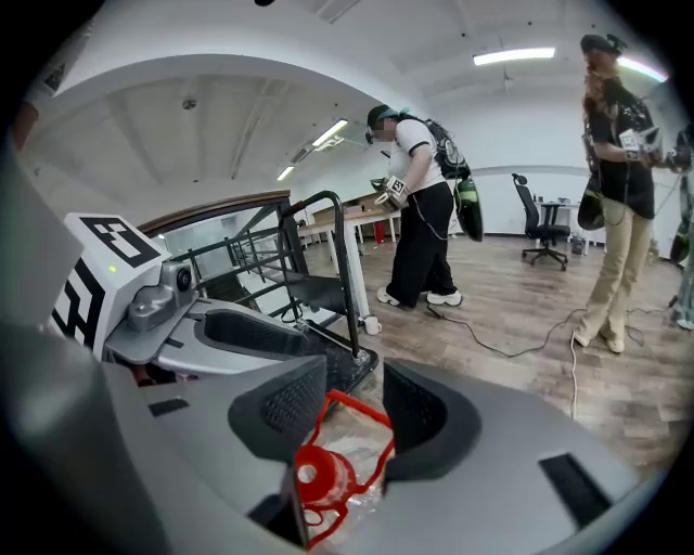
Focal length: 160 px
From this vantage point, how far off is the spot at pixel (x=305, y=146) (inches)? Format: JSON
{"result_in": 142.1}
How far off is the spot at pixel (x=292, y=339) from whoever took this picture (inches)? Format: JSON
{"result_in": 6.3}
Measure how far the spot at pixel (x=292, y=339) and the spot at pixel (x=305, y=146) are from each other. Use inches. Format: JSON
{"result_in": 201.7}
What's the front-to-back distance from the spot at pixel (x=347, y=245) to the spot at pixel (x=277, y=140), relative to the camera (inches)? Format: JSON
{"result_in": 99.5}
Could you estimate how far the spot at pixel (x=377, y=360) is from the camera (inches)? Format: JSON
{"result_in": 25.2}
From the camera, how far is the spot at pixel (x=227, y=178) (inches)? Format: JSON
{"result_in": 182.9}
